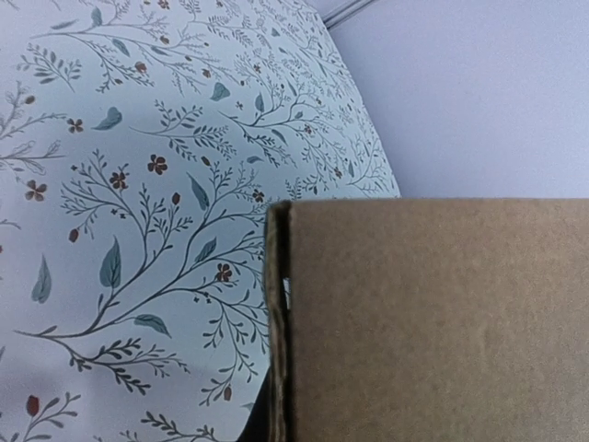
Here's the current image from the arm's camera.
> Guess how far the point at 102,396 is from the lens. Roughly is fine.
The distance from the camera to the point at 102,396 is 135 millimeters.
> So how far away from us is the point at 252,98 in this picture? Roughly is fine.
The distance between the lens and the point at 252,98 is 337 millimeters.
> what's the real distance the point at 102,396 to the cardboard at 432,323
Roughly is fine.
The 3D distance between the point at 102,396 and the cardboard at 432,323 comes to 176 millimeters.
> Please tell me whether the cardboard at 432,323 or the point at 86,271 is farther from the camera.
When the cardboard at 432,323 and the point at 86,271 are compared by camera distance, the farther is the point at 86,271.
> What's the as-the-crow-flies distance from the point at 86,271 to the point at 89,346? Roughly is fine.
As the crow flies, the point at 86,271 to the point at 89,346 is 44 millimeters.
